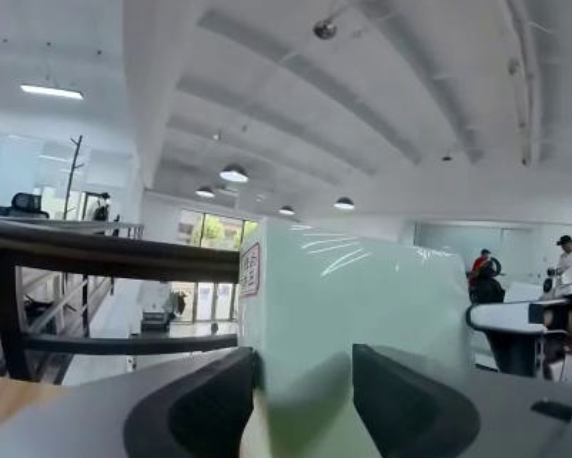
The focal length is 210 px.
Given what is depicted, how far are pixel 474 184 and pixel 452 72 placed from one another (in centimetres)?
310.9

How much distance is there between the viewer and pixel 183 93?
362.5 cm

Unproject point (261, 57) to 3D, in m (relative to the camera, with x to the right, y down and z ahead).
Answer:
(-0.419, -2.645, 2.863)

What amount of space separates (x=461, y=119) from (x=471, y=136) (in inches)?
25.89

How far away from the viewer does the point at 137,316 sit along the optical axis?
623.3cm

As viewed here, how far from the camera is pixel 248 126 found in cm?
482.7

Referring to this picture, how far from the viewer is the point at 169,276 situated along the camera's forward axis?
0.459 meters

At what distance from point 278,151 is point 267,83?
248.8 cm

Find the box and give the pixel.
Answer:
[337, 298]

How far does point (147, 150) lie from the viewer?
385.1cm

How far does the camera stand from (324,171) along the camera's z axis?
667.9 cm

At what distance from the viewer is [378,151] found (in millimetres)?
5204

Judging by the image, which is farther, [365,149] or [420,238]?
[420,238]

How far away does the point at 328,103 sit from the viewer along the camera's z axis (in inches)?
148.84

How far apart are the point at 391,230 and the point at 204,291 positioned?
23.374 ft

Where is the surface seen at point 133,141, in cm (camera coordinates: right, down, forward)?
(-230.3, -131.4, 281.5)

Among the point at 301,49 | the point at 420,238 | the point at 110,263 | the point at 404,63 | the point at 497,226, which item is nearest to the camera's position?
the point at 110,263

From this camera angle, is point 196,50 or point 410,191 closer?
point 196,50
